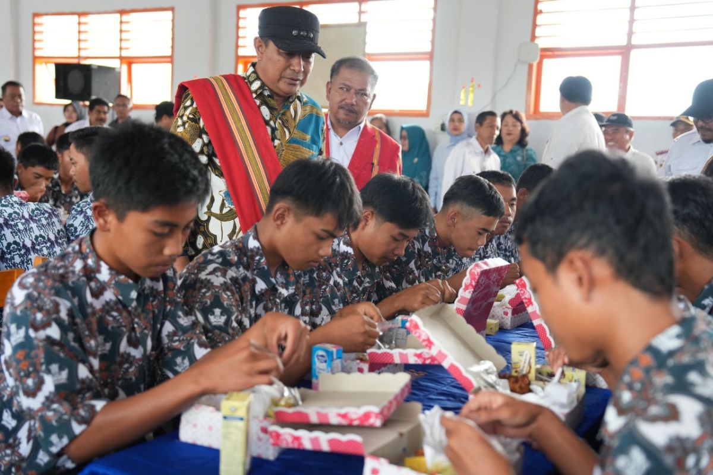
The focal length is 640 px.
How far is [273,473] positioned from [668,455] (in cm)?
61

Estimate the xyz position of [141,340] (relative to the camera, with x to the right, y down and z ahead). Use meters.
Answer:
(-0.44, 0.21, 1.31)

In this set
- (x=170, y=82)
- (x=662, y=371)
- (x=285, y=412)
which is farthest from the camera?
(x=170, y=82)

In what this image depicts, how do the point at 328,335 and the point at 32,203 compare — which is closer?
the point at 328,335

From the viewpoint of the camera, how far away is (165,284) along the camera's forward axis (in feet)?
4.64

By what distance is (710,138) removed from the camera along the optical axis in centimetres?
394

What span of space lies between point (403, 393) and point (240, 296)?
578mm

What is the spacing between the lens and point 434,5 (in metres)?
7.03

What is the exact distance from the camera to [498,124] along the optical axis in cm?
578

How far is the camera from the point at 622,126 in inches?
202

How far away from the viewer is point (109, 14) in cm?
906

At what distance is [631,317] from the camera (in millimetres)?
897

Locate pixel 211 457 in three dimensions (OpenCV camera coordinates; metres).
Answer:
(-0.25, 0.38, 1.12)

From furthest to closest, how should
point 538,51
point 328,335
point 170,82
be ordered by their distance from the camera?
point 170,82, point 538,51, point 328,335

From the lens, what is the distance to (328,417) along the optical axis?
110 centimetres

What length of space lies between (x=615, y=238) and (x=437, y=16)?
21.7 feet

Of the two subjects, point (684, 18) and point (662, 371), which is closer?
point (662, 371)

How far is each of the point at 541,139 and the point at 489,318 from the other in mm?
4784

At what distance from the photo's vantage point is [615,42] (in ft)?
20.3

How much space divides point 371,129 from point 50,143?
229 inches

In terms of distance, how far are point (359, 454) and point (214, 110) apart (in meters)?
1.46

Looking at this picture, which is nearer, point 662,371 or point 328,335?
point 662,371

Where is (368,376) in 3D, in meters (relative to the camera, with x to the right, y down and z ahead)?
(0.02, 0.27, 1.26)
